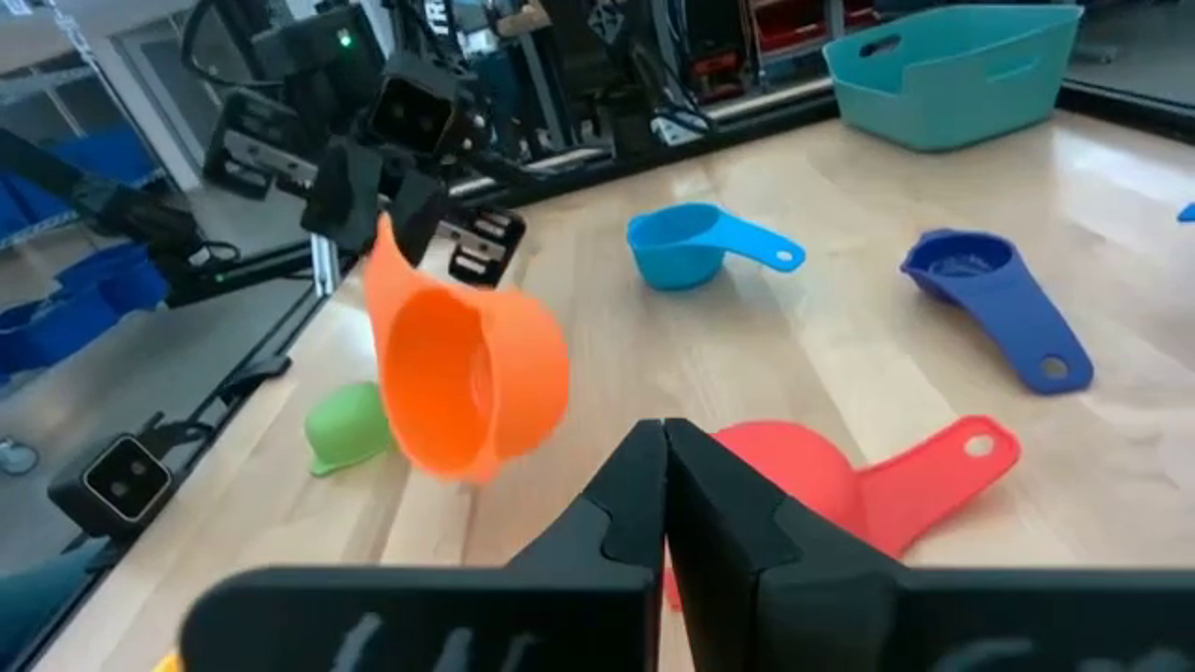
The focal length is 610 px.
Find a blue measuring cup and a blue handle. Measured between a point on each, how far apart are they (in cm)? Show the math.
Blue measuring cup: pixel (682, 236), depth: about 44.6 cm
Blue handle: pixel (736, 236), depth: about 39.7 cm
Gap across the image: about 3.0 cm
Depth gap = 44.6 - 39.7 = 4.9 cm
Total distance = sqrt(gap across the image^2 + depth gap^2) = sqrt(3.0^2 + 4.9^2) = 5.7 cm
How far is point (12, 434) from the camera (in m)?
2.74
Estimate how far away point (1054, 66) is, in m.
0.46
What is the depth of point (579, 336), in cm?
41.7
